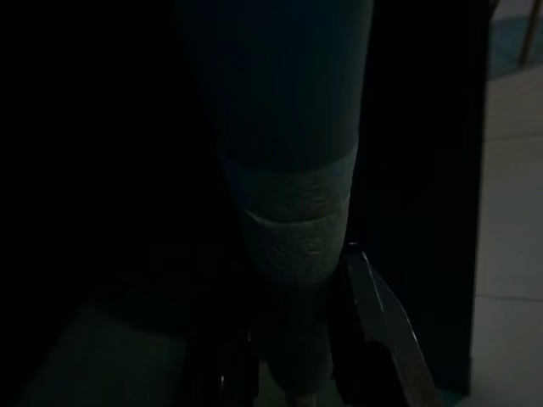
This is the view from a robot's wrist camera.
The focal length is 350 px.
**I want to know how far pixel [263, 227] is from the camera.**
2.4 inches.

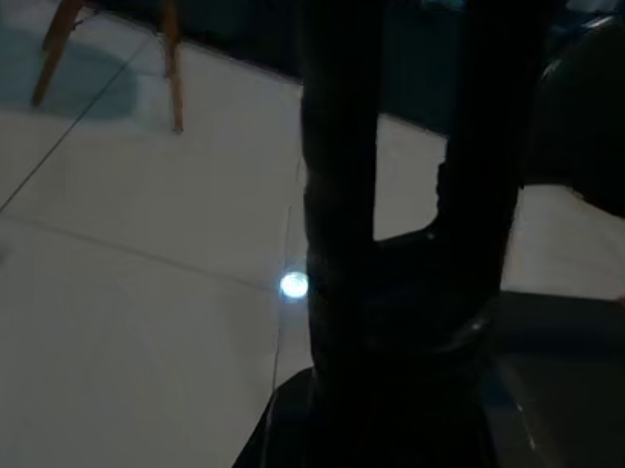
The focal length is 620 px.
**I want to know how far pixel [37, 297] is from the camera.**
36.9 inches.

